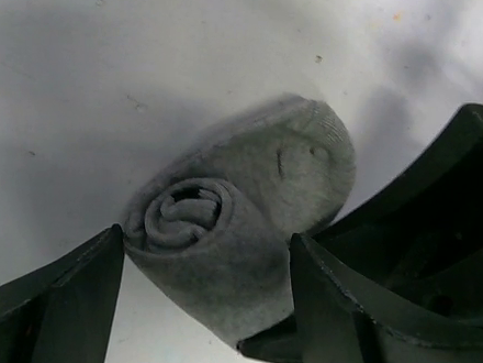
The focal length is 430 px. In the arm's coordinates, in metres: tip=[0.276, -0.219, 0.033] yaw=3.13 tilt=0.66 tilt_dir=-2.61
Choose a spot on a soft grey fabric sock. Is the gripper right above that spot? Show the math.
Soft grey fabric sock: at (211, 223)
Where the gripper would land: (206, 239)
Gap right in the image ≈ 0.003 m
Gap up in the image ≈ 0.005 m
Image right, in the arm's axes = (cos(yaw), sin(yaw)) = (cos(3.13), sin(3.13)) = (-1.000, 0.012)
Image up, in the arm's axes = (-sin(yaw), cos(yaw)) = (-0.012, -1.000)
Move = gap right · image right + gap up · image up = 0.003 · (-1.000, 0.012) + 0.005 · (-0.012, -1.000) = (-0.003, -0.005) m
New position = tip + move = (0.276, -0.219) + (-0.003, -0.005) = (0.273, -0.224) m
Length of the move = √((-0.003)² + (-0.005)²) = 0.006 m
Lined up (within 0.02 m)? 0.006 < 0.02, so yes
